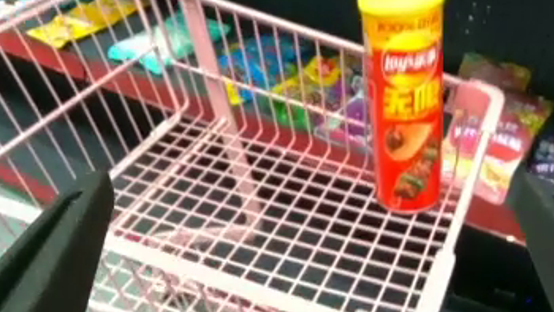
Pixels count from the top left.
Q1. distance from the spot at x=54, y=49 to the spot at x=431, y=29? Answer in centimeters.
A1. 82.3

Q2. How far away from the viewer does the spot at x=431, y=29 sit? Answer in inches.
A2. 16.3

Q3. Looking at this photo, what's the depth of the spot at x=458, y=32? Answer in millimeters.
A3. 876

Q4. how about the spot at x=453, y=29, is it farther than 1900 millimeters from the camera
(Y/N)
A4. N.

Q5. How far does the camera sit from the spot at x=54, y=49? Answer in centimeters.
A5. 101.4

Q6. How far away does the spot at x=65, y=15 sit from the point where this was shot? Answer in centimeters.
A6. 108.5

